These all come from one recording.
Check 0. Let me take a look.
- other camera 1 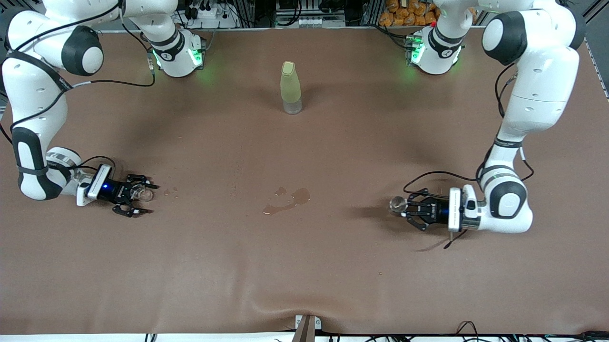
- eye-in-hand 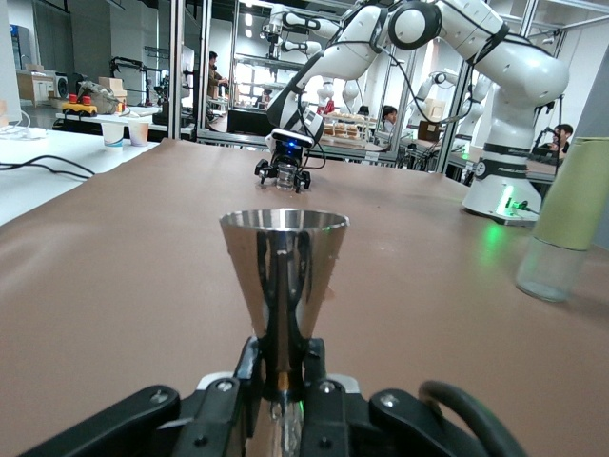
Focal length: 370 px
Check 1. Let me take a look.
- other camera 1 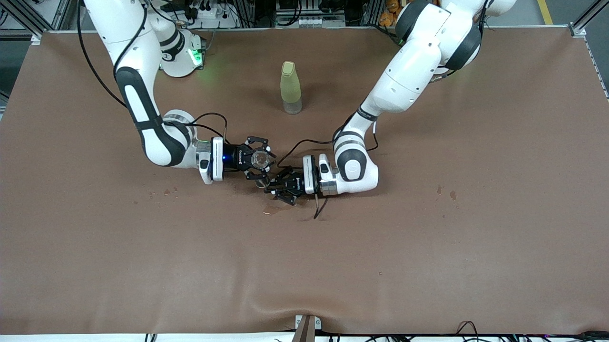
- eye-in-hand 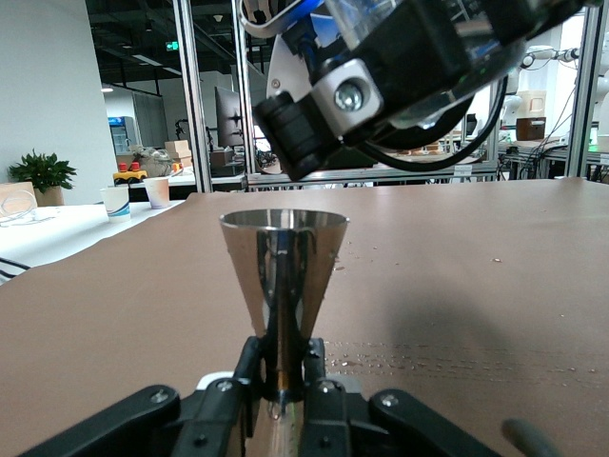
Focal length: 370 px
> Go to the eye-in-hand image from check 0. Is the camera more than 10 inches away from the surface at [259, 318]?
No.
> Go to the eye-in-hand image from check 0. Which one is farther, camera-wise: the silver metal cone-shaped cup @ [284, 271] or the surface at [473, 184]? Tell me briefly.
I think the surface at [473, 184].
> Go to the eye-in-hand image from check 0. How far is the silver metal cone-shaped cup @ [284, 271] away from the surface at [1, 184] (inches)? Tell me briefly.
roughly 33.4 inches
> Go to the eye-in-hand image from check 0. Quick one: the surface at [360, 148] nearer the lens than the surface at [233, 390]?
No.
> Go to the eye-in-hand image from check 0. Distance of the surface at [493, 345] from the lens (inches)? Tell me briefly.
Roughly 16.1 inches.
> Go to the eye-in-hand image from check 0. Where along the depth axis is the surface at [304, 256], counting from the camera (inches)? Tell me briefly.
4.7 inches, roughly.
